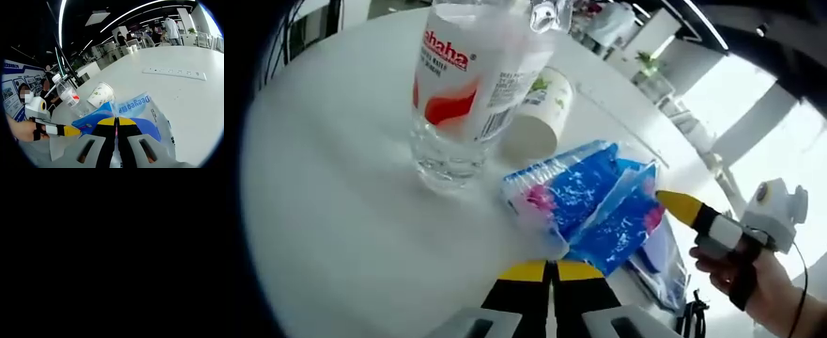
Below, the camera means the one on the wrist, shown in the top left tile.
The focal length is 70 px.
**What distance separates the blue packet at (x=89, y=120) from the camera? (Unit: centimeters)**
I'd estimate 15.5 centimetres.

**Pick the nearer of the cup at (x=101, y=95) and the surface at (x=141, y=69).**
The cup at (x=101, y=95), I think.

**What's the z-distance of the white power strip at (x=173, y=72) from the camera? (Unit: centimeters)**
Around 22.4 centimetres.

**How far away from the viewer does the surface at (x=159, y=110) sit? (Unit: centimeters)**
Close to 13.1 centimetres.

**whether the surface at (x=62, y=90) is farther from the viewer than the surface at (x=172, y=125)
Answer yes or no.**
Yes

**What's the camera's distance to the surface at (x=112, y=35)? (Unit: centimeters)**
The surface at (x=112, y=35) sits about 457.7 centimetres away.

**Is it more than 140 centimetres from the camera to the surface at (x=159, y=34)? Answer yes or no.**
Yes

